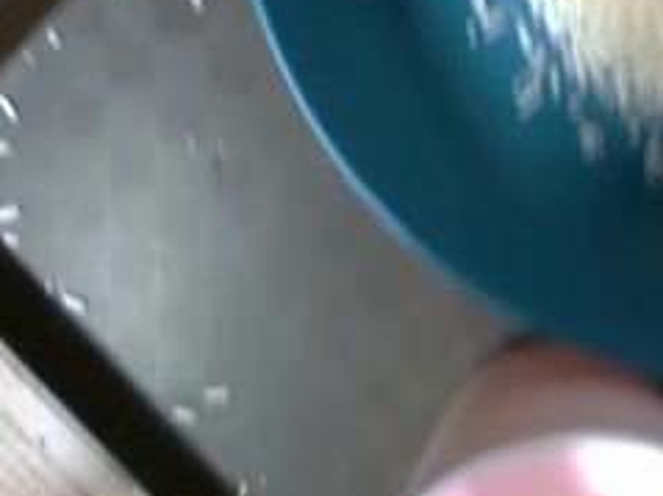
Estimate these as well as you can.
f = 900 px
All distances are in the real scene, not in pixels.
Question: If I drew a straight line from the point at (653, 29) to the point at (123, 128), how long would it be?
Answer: roughly 12.4 centimeters

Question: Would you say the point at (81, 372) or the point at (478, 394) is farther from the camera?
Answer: the point at (81, 372)

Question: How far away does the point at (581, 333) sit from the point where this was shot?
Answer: roughly 16.6 centimeters

